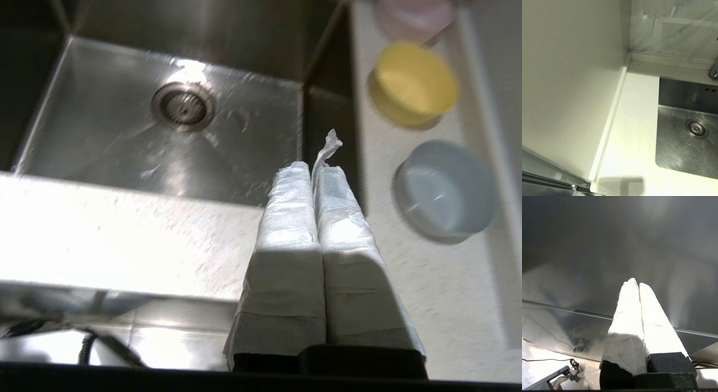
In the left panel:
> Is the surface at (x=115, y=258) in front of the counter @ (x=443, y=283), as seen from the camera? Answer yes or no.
yes
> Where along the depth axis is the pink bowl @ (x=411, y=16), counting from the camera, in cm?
about 51.6 centimetres
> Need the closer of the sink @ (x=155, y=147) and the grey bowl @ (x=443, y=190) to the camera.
the grey bowl
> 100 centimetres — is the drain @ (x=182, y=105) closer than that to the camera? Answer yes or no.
yes
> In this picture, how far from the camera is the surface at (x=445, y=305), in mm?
about 361 millimetres
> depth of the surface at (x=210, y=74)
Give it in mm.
about 713 millimetres
